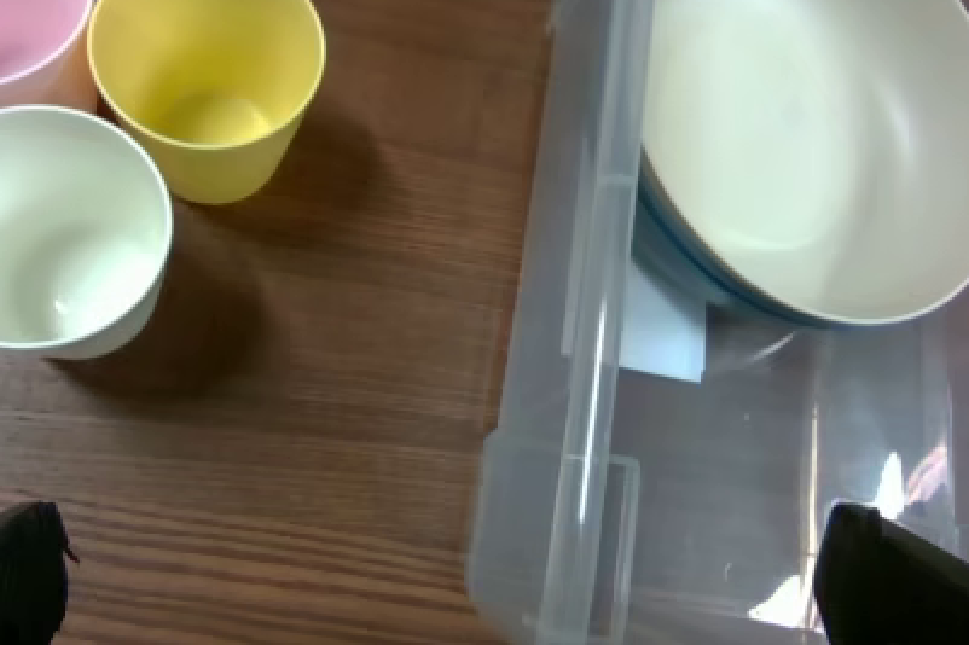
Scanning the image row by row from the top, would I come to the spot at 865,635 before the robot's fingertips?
No.
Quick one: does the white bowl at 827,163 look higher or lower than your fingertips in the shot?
In the shot, the white bowl at 827,163 appears higher than the fingertips.
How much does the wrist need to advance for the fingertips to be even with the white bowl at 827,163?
Around 29.4 cm forward.
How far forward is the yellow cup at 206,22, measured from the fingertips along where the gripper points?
Close to 24.0 cm.
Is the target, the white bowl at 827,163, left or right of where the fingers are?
Right, judging by the image.
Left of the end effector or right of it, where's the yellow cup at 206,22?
The answer is left.
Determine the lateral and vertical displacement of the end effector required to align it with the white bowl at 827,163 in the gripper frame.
It's 18.6 cm right and 5.0 cm down.
